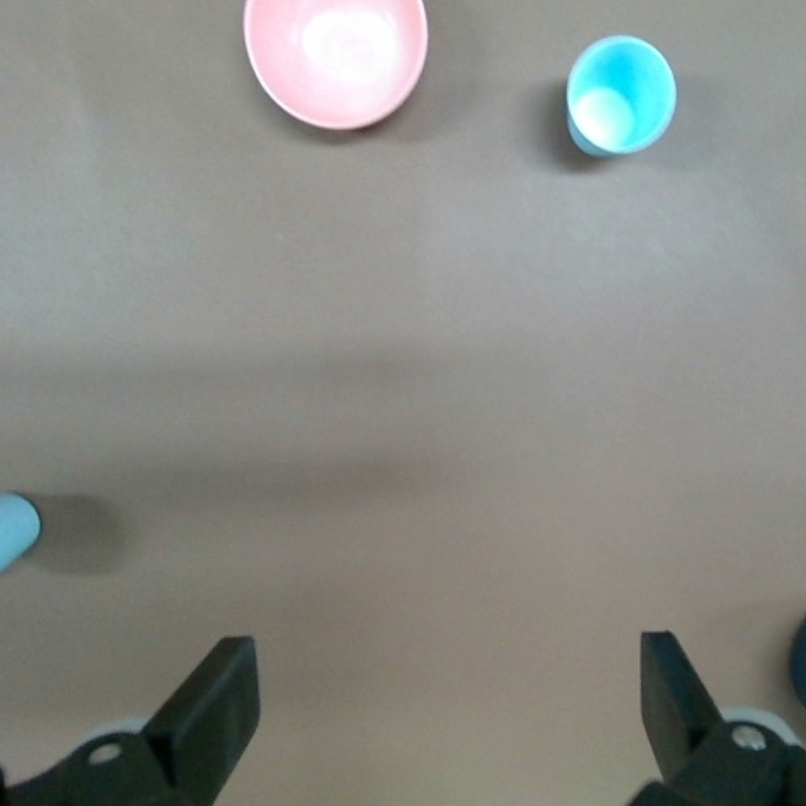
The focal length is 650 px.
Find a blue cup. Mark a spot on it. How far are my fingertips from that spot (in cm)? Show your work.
Where the fingertips would meet: at (452, 641), depth ≈ 16.4 cm
Blue cup: at (620, 86), depth ≈ 51.7 cm
Forward = object depth - fingertip depth = 51.7 - 16.4 = 35.3 cm
Right of the fingertips ≈ 11.0 cm
Down from the fingertips ≈ -31.4 cm
Total distance = sqrt(forward^2 + right^2 + down^2) = sqrt(35.3^2 + 11.0^2 + (-31.4)^2) = 48.5 cm
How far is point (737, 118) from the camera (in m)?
0.539
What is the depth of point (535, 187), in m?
0.548
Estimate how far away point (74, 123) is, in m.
0.532
